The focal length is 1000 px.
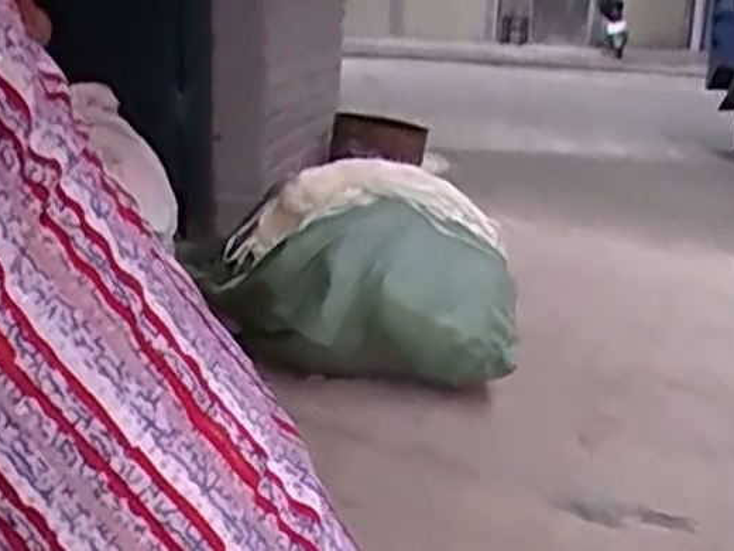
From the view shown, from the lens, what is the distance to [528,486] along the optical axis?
1474 mm

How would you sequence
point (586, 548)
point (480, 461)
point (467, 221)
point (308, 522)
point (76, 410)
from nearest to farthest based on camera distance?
point (76, 410) → point (308, 522) → point (586, 548) → point (480, 461) → point (467, 221)

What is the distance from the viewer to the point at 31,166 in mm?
207

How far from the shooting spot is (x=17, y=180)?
0.664ft

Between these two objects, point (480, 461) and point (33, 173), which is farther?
point (480, 461)

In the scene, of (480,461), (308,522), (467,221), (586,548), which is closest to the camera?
(308,522)

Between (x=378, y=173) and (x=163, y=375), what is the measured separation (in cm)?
174.7

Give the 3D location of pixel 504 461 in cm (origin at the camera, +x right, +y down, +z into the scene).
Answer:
(22.1, 29.8, 160.8)

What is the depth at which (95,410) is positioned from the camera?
8.02 inches

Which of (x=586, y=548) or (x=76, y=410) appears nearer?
(x=76, y=410)

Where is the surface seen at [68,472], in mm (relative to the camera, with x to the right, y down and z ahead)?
(-60, 40, 202)

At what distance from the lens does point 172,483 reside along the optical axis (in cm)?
21.1

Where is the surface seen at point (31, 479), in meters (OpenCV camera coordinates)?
(-0.067, 0.041, 0.201)

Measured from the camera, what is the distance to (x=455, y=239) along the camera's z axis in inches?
72.55

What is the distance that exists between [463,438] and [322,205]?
51.4 cm

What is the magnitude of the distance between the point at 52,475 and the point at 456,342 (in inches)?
61.95

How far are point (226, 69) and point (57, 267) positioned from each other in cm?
258.5

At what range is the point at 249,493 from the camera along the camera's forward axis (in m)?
0.222

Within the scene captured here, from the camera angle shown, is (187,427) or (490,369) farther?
(490,369)

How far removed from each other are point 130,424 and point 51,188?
52mm

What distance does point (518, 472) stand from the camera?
5.036ft

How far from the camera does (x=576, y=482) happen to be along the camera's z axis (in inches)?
61.87

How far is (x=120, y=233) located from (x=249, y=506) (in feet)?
0.219
